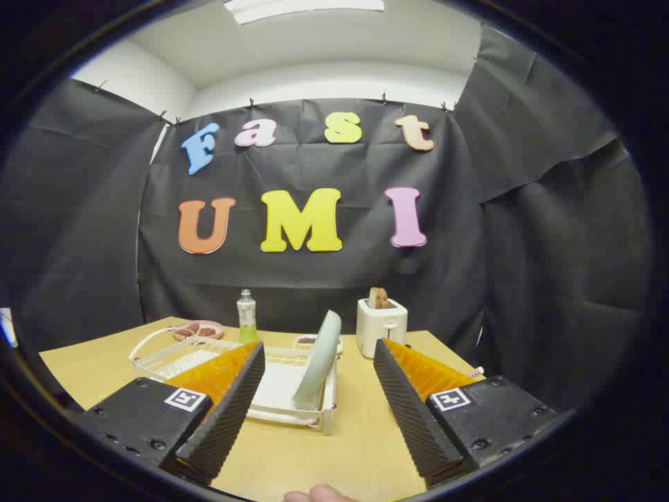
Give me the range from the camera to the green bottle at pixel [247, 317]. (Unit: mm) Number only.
632

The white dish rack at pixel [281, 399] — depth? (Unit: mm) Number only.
331

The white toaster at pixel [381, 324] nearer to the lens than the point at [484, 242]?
yes

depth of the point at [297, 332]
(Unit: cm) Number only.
84.0

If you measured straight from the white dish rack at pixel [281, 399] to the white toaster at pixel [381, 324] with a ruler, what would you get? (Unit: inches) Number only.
13.5

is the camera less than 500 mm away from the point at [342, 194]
no

